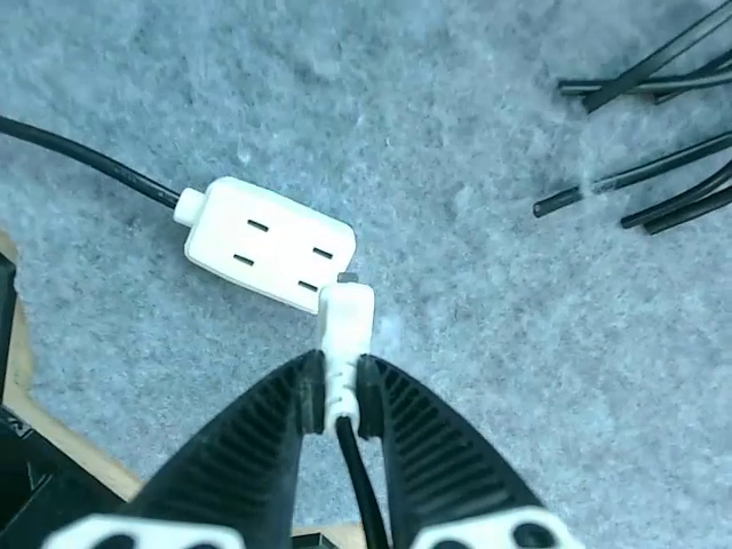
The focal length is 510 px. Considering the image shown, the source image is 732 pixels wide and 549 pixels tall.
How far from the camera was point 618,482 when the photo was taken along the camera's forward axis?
218 millimetres

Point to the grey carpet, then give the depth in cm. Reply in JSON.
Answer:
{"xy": [515, 343], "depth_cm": 19.8}

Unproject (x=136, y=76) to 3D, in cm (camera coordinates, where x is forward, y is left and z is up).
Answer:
(16.8, 7.9, 6.5)

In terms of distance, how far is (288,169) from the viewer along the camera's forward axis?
17.8cm

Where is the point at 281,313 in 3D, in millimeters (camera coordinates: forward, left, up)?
(193, 36, -15)

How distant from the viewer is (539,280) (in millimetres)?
191

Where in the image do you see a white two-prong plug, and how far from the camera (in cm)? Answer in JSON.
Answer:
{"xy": [344, 320], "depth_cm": 13.4}

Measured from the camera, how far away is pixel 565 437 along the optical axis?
0.691ft

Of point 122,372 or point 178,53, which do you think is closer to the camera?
point 178,53

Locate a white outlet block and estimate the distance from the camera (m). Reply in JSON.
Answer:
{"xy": [269, 244], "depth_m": 0.167}

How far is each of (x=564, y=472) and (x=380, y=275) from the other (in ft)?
0.379

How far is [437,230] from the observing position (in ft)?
0.606

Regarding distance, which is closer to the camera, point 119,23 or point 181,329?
point 119,23

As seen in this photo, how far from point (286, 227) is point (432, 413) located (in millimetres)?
85

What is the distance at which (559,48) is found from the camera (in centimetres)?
16.8

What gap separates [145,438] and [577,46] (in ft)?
0.702

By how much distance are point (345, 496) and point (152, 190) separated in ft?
0.468

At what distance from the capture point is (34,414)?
204 millimetres

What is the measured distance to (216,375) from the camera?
200 millimetres

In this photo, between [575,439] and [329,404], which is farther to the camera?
[575,439]
